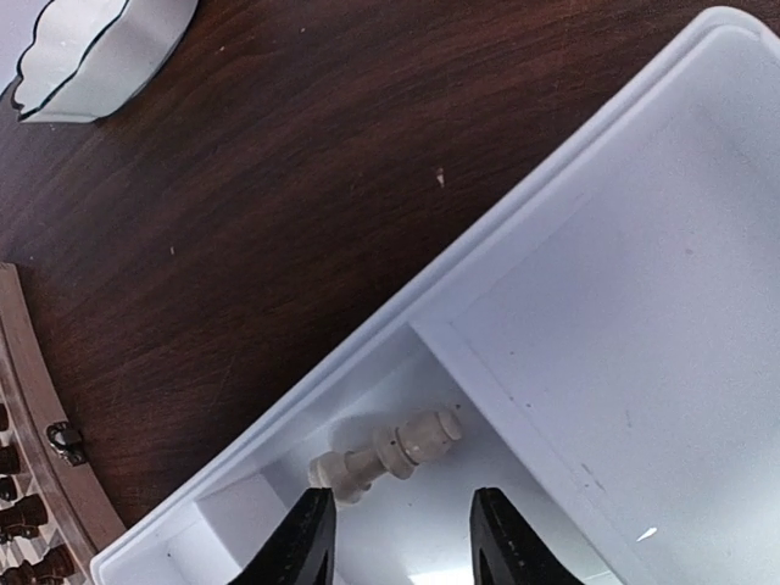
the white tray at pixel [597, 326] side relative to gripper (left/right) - Right
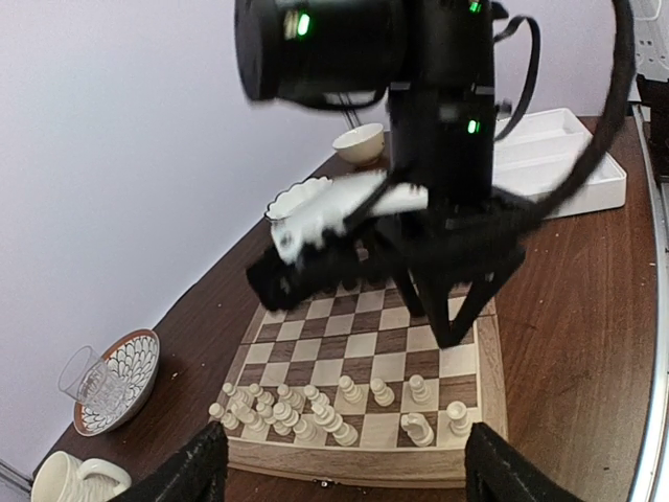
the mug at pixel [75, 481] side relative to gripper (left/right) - Left
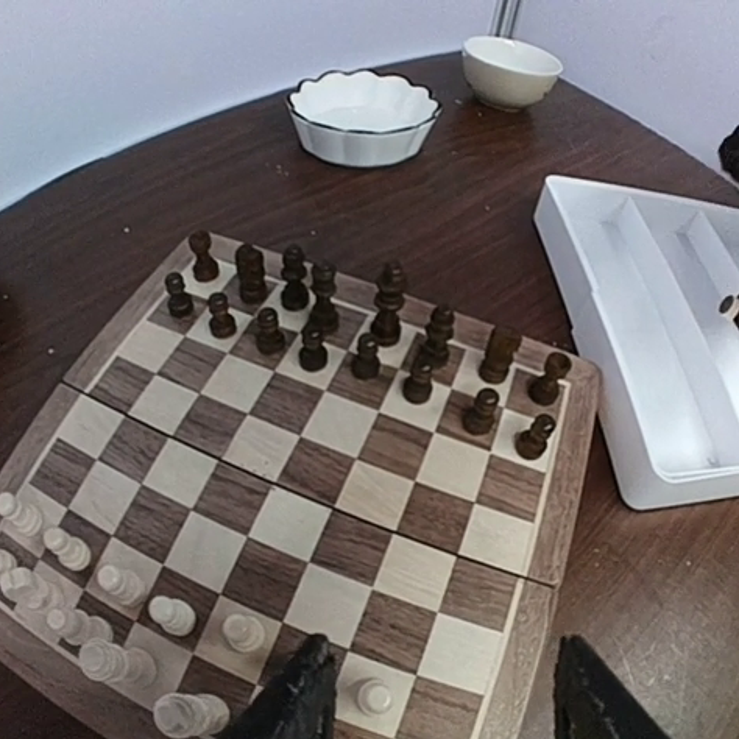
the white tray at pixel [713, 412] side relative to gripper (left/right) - Right
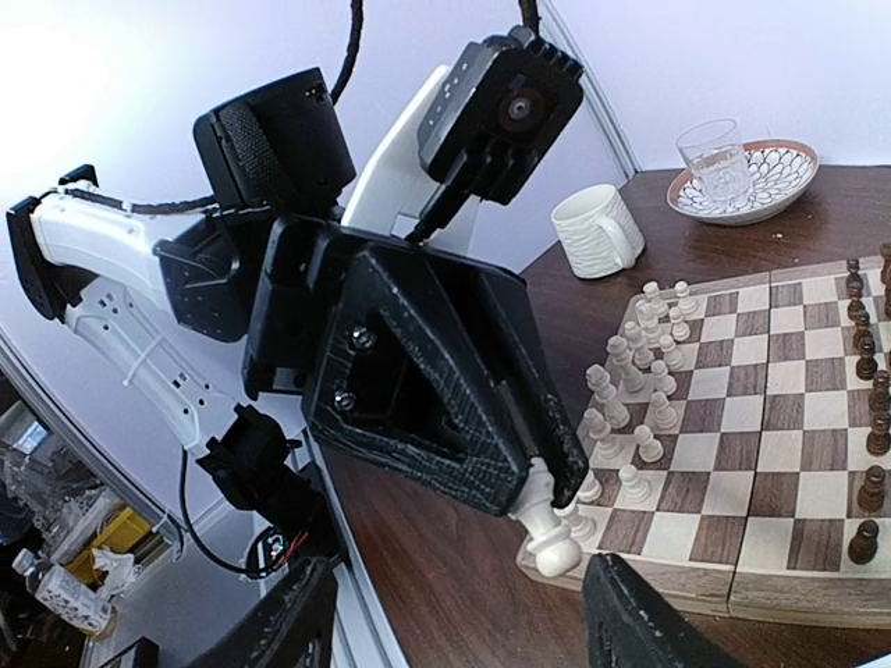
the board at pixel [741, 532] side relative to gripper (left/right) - Right
